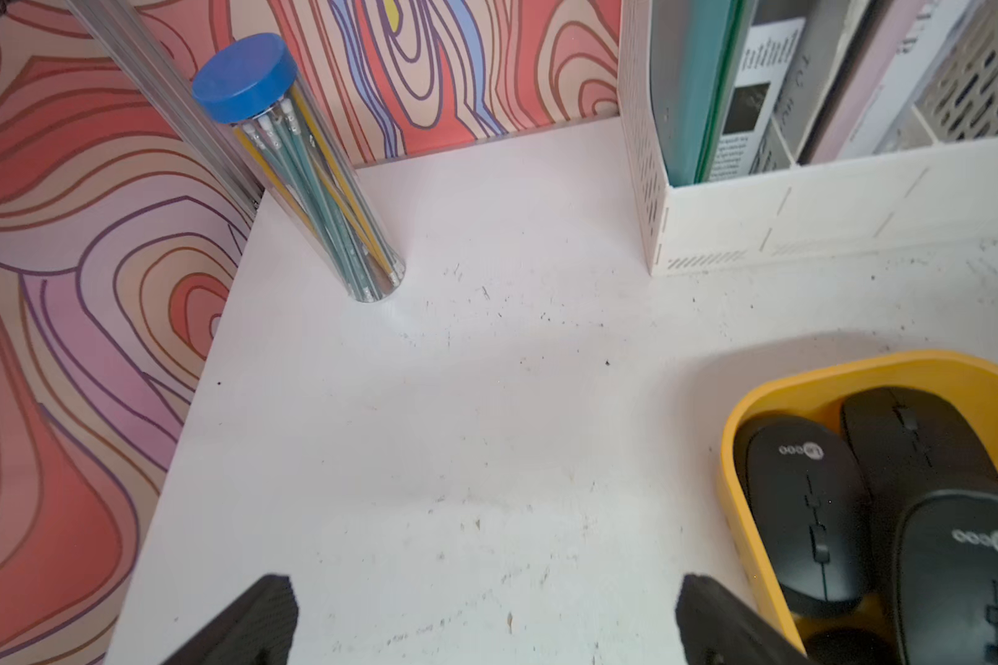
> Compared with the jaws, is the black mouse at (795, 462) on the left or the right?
The black mouse at (795, 462)? right.
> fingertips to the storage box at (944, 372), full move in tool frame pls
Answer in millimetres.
Measured from the fingertips in the tool frame, the storage box at (944, 372) lies 262 mm to the right, 21 mm down and 144 mm forward.
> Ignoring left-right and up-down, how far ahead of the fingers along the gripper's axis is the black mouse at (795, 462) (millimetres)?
120 mm.
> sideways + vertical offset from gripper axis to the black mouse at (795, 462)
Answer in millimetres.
Aligning the claw with the black mouse at (795, 462) in gripper coordinates takes 175 mm to the right and 61 mm down.
